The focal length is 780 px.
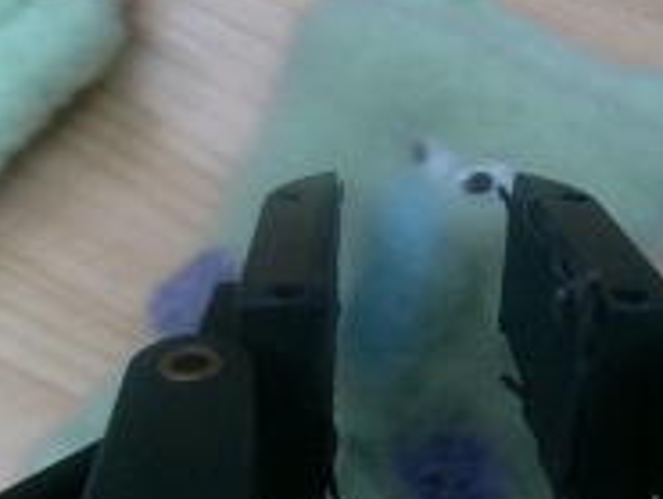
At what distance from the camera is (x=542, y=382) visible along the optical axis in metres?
0.080

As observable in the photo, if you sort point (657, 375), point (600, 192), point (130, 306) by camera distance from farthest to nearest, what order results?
point (130, 306), point (600, 192), point (657, 375)

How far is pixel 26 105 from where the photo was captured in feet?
0.450

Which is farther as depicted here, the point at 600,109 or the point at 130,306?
the point at 130,306

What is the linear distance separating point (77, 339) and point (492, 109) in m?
0.081

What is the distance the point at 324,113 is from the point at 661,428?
60 millimetres

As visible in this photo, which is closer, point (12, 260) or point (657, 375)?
point (657, 375)

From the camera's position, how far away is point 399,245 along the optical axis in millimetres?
97

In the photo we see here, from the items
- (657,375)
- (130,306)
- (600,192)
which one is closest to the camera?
(657,375)

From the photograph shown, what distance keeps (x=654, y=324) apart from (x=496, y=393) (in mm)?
35

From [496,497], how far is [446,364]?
17 millimetres

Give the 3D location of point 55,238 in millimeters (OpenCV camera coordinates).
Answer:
(-50, -2, 141)

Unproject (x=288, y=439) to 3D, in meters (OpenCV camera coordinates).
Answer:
(-0.004, 0.018, 0.074)

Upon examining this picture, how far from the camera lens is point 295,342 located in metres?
0.071

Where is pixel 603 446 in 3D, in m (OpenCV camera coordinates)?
(0.025, 0.018, 0.072)

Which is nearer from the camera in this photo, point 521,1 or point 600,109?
point 600,109

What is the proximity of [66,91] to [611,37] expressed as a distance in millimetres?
105

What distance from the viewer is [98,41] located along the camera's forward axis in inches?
5.58

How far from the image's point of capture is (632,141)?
9.8 centimetres

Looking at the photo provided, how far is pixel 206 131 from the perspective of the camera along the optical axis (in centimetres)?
14.8

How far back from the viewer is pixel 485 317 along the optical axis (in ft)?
0.335

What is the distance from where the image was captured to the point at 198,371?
69mm

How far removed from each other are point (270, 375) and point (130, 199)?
3.15 inches
